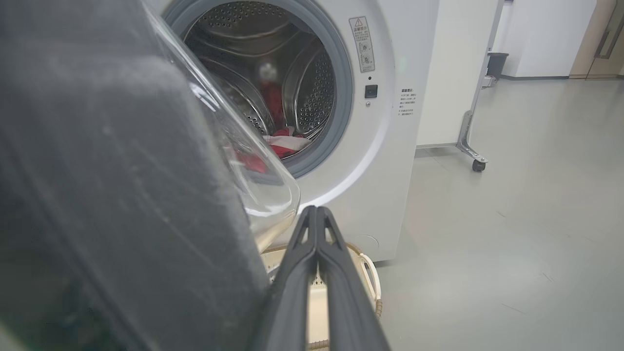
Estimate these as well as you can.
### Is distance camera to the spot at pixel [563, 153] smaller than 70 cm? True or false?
false

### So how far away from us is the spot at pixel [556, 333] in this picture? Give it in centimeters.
approx. 48.0 cm

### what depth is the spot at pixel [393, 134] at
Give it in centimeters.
approx. 44.2 cm

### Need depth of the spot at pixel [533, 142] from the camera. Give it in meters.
approx. 1.292 m

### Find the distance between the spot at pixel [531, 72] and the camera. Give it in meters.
approx. 2.503 m

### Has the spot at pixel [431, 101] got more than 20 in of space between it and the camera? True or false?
true

